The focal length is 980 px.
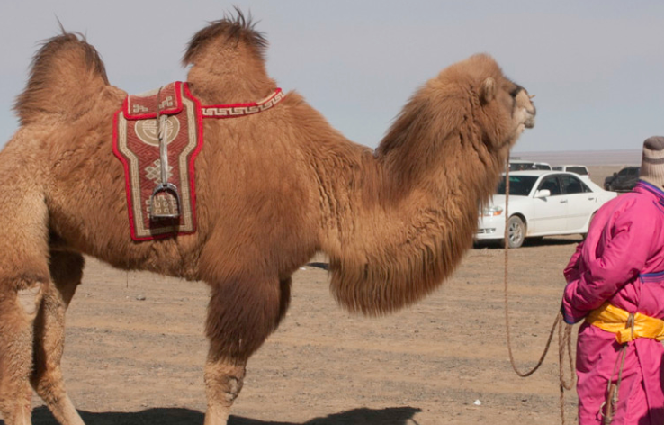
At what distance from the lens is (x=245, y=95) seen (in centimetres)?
644

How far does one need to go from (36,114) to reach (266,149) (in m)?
1.71

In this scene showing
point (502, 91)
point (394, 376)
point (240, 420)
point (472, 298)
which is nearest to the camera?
point (502, 91)

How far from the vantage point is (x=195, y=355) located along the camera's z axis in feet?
34.5

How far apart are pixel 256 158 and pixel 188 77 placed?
92 centimetres

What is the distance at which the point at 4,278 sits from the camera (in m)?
6.18

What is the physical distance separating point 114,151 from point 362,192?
1.58m

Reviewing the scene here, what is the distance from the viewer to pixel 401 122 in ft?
20.7

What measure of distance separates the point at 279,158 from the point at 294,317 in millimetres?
6875

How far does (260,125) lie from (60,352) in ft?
7.16

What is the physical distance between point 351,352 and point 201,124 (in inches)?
190

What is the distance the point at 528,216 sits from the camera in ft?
74.0

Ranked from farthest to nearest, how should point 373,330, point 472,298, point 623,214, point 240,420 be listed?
point 472,298
point 373,330
point 240,420
point 623,214

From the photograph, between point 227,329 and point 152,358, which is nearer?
point 227,329

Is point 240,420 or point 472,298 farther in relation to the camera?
point 472,298

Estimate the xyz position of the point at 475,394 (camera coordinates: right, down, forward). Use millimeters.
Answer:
(1224, 1556, 8397)

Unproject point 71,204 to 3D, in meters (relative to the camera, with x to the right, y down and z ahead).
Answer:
(-1.67, -0.05, 6.23)

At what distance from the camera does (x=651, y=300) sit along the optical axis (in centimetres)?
512

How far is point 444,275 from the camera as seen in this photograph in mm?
6163

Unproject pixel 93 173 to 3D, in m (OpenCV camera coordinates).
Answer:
(-1.52, -0.25, 6.18)

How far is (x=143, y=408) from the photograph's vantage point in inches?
325

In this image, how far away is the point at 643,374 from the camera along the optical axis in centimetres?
510

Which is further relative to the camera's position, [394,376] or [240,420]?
[394,376]
